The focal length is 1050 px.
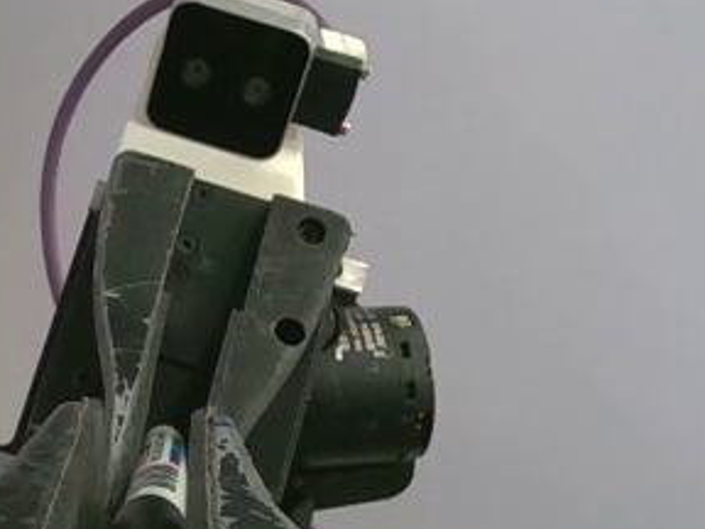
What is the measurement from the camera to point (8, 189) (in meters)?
0.787

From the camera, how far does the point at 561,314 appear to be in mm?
796

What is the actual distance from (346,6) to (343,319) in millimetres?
455

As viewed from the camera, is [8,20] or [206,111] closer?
[206,111]

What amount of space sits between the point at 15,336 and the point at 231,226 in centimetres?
56.9

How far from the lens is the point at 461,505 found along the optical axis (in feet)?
2.651

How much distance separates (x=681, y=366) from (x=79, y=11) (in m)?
0.515

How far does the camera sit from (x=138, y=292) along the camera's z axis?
0.249m

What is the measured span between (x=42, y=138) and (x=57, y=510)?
72.8 cm

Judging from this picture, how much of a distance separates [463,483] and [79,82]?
416mm

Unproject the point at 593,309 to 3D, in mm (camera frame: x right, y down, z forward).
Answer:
(171, 33, 796)

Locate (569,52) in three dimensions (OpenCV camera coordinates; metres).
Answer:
(0.151, -0.151, 0.778)

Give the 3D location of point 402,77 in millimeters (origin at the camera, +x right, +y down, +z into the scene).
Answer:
(33, -137, 780)

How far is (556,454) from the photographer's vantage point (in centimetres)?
80.6

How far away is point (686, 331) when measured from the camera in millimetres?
798

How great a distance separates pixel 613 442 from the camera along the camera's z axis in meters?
0.806

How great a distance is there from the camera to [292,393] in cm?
26.9

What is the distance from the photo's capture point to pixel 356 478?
383mm

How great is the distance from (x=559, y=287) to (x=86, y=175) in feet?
1.184
